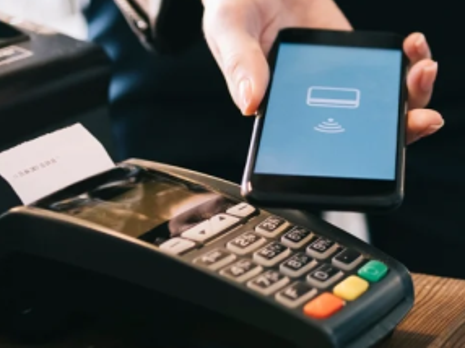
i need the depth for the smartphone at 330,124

About 84.7 cm

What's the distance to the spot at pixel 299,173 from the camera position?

About 81.3 cm

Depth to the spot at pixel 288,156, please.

About 82.0 cm

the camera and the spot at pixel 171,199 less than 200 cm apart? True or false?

True

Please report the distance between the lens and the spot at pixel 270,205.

About 79.5 cm

